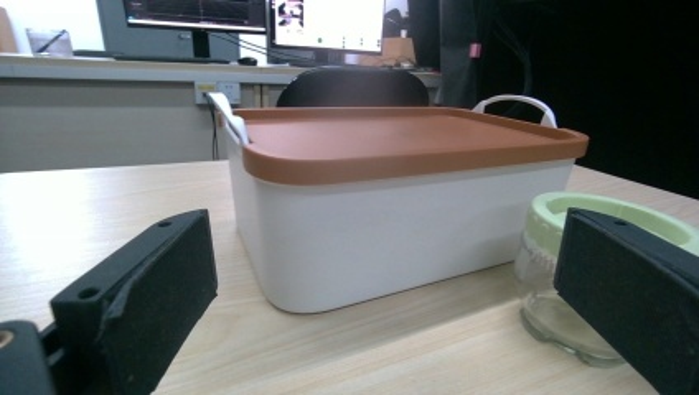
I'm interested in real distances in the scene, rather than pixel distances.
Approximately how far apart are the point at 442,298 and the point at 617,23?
1.352 metres

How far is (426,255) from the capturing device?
0.235 metres

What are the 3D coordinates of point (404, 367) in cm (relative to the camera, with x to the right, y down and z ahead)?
(2.8, 8.7, 18.2)

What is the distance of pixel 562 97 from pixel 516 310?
4.511ft

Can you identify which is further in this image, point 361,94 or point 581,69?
point 581,69

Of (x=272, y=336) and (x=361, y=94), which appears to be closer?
(x=272, y=336)

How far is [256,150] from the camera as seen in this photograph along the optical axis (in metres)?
0.176

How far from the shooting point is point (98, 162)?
132.4cm

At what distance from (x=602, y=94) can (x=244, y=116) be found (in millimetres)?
1328

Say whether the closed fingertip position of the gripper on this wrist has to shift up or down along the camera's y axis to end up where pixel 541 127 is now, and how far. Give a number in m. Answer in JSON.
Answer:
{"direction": "up", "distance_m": 0.067}

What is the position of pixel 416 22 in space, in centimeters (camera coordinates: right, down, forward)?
(39.1, -103.7, 210.0)

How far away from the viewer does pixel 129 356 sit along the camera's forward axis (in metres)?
0.059

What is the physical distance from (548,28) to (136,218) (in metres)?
1.555

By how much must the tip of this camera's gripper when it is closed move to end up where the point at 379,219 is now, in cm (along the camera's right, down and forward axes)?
(0.8, 0.5, 9.0)

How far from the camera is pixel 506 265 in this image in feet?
0.927

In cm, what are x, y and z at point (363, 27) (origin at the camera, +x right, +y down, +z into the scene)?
(6.9, -86.7, 180.9)

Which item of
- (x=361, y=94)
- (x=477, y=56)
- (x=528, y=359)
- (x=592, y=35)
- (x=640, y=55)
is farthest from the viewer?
(x=477, y=56)

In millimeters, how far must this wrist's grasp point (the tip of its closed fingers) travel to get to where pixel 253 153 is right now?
89

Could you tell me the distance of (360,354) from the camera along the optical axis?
18.9 centimetres

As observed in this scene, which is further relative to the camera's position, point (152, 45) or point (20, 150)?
point (152, 45)

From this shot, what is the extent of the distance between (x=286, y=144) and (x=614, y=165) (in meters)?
1.323

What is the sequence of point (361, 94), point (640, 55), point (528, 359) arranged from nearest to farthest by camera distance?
point (528, 359) < point (361, 94) < point (640, 55)

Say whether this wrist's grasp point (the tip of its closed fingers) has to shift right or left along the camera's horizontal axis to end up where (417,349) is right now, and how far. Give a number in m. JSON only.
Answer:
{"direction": "right", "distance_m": 0.027}

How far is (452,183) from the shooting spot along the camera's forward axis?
0.217m

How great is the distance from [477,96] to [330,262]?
4.857 ft

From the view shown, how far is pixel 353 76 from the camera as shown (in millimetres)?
917

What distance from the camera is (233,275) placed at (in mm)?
251
